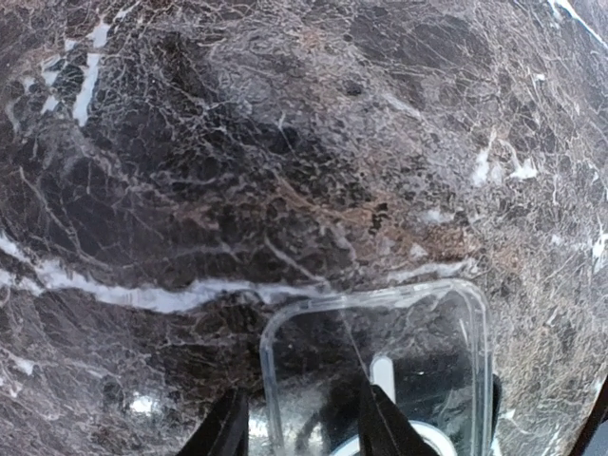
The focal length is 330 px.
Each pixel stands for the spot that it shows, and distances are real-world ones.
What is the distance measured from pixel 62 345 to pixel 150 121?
81 mm

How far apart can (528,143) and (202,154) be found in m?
0.138

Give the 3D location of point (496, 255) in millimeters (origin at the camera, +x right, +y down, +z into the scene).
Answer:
(82, 11, 117)

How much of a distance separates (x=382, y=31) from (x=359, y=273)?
0.291ft

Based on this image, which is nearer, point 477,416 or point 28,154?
point 28,154

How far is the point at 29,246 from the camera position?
84 mm

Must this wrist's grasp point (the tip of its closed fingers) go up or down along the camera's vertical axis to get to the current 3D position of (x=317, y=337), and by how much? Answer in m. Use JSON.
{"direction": "up", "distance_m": 0.018}

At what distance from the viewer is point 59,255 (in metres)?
0.086

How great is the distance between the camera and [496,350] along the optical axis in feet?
0.394

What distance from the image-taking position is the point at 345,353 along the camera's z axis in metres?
0.106

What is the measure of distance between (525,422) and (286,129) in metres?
0.196

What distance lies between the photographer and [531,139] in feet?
0.394

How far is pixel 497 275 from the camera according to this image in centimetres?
11.8

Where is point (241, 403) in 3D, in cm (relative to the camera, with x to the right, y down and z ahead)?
(-1.5, 4.8, 8.1)

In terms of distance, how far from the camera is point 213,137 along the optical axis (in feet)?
0.311

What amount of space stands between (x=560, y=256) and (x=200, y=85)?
17.8 cm

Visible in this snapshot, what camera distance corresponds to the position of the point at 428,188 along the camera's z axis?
109 millimetres

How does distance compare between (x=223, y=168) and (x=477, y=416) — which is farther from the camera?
(x=477, y=416)

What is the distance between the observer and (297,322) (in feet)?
0.335

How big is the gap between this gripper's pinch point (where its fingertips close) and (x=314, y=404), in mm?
15

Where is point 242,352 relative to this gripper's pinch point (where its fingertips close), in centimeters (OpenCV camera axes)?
(-2.0, -1.4, 0.7)

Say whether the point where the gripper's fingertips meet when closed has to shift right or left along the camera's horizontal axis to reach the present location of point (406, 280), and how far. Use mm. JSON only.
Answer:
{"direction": "right", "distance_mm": 36}

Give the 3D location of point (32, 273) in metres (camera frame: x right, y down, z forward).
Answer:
(-0.089, 0.015, 0.084)

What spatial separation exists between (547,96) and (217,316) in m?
0.182
